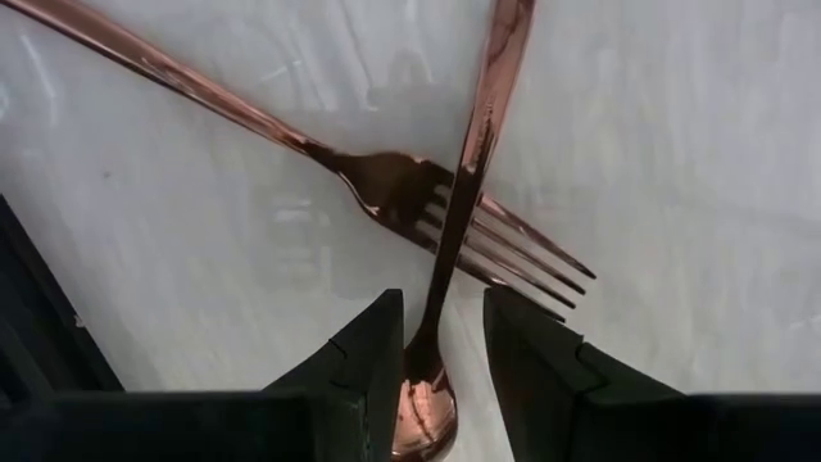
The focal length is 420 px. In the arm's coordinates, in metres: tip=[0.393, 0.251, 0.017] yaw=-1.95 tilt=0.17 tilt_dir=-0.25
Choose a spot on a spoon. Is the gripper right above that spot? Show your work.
Spoon: at (452, 231)
Spot straight below the gripper: (449, 290)
Gap right in the image ≈ 0.001 m
Gap up in the image ≈ 0.017 m
Image right, in the arm's axes = (cos(yaw), sin(yaw)) = (cos(-1.95), sin(-1.95)) = (-0.370, -0.929)
Image up, in the arm's axes = (-sin(yaw), cos(yaw)) = (0.929, -0.370)
Move = gap right * image right + gap up * image up = 0.001 * (-0.370, -0.929) + 0.017 * (0.929, -0.370) = (0.015, -0.007) m
New position = tip + move = (0.393, 0.251) + (0.015, -0.007) = (0.408, 0.244) m
Distance to move = sqrt(0.015^2 + (-0.007)^2) = 0.017 m
Lined up (within 0.02 m)? 0.017 < 0.02, so yes
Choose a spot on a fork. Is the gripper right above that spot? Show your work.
Fork: at (386, 181)
Spot straight below the gripper: (449, 290)
Gap right in the image ≈ -0.018 m
Gap up in the image ≈ 0.033 m
Image right, in the arm's axes = (cos(yaw), sin(yaw)) = (cos(-1.95), sin(-1.95)) = (-0.370, -0.929)
Image up, in the arm's axes = (-sin(yaw), cos(yaw)) = (0.929, -0.370)
Move = gap right * image right + gap up * image up = -0.018 * (-0.370, -0.929) + 0.033 * (0.929, -0.370) = (0.037, 0.005) m
New position = tip + move = (0.393, 0.251) + (0.037, 0.005) = (0.430, 0.256) m
Distance to move = sqrt(0.037^2 + 0.005^2) = 0.037 m
Lined up (within 0.02 m)? 0.037 >= 0.02, so no
